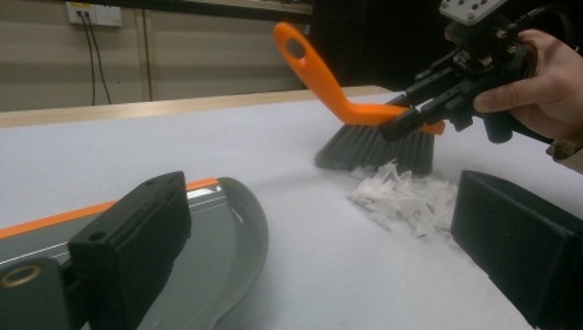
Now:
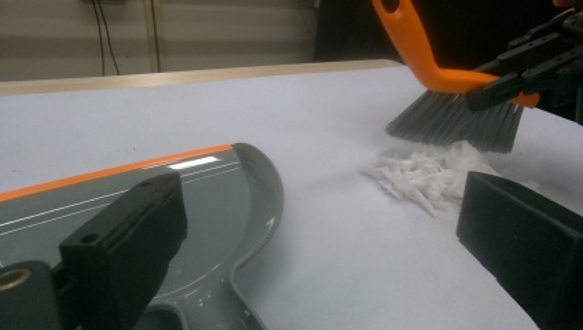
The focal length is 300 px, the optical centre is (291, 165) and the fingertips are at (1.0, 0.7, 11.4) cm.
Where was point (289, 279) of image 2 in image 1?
[275, 326]
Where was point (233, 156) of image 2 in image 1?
[218, 190]
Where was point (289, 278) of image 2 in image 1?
[275, 324]
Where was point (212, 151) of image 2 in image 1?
[198, 186]
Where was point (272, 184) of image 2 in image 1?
[258, 221]
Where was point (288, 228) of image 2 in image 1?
[273, 267]
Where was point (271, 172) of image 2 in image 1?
[255, 207]
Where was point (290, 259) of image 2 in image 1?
[275, 302]
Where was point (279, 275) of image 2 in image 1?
[264, 322]
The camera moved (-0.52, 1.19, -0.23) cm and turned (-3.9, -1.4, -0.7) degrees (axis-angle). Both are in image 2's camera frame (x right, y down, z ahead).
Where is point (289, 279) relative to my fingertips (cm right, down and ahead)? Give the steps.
In image 1: (275, 326)
Lens distortion: small
Corrected for the turn = (275, 326) rotated by (3.9, 1.4, 0.7) degrees = (281, 300)
Disparity in y = 300 - 279 = 21 px
Pixels from centre = 300 - 165 = 135 px
Depth = (focal length · move down - pixels from centre · move ahead) / disparity = (300 · 1.19 - 135 · (-0.23)) / 21 = (357 - (-31.05)) / 21 = 388.05 / 21 = 18.5 cm
Right of the camera = (x - centre x) · depth / focal length = (289 - 291) · 18.5 / 300 = -0.1 cm
Down from the camera = (y - centre y) · depth / focal length = (279 - 165) · 18.5 / 300 = 7.0 cm
From the fingertips = (right, down, depth) - fingertips = (-0.1, 7.0, 18.5) - (1.0, 0.7, 11.4) = (-1.1, 6.3, 7.1) cm
Between the fingers? no
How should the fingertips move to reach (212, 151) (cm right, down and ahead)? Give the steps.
In image 1: (198, 186)
Lens distortion: small
Corrected for the turn = (198, 186) rotated by (3.9, 1.4, 0.7) degrees = (206, 164)
Disparity in y = 164 - 151 = 13 px
Pixels from centre = 164 - 165 = -1 px
Depth = (focal length · move down - pixels from centre · move ahead) / disparity = (300 · 1.19 - (-1) · (-0.23)) / 13 = (357 - 0.23) / 13 = 356.77 / 13 = 27.4 cm
Right of the camera = (x - centre x) · depth / focal length = (212 - 291) · 27.4 / 300 = -7.2 cm
Down from the camera = (y - centre y) · depth / focal length = (151 - 165) · 27.4 / 300 = -1.3 cm
From the fingertips = (right, down, depth) - fingertips = (-7.2, -1.3, 27.4) - (1.0, 0.7, 11.4) = (-8.2, -2.0, 16.0) cm
Between the fingers? no
